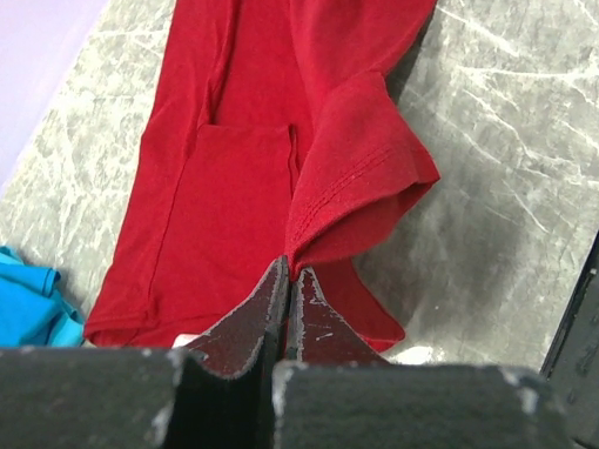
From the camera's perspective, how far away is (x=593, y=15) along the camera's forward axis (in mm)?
357

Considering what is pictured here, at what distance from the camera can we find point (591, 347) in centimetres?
29.9

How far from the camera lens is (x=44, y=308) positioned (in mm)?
486

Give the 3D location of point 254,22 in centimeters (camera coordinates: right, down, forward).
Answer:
(-5.2, -23.1, 52.5)

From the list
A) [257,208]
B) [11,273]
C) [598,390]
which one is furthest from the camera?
[11,273]

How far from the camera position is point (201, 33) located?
0.56 metres

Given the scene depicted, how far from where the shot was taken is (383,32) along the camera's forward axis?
43.6cm

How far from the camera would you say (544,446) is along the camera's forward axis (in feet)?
0.10

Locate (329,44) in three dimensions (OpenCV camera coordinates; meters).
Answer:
(0.030, -0.179, 0.451)

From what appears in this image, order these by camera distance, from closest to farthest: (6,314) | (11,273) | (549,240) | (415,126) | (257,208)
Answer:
(549,240) < (415,126) < (257,208) < (6,314) < (11,273)

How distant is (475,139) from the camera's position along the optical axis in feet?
1.23

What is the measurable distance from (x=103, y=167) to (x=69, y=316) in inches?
7.37

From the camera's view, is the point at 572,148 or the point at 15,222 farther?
the point at 15,222

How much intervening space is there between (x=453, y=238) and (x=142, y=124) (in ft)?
1.32

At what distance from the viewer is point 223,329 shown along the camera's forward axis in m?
0.09

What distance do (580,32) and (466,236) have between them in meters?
0.19

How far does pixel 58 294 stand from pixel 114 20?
401 millimetres

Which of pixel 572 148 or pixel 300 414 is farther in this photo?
pixel 572 148

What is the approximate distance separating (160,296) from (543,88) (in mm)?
399

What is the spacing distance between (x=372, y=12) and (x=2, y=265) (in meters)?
0.52

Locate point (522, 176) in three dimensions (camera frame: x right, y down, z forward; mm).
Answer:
(173, -37, 349)

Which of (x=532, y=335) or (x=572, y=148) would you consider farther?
(x=572, y=148)

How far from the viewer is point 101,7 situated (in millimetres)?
689
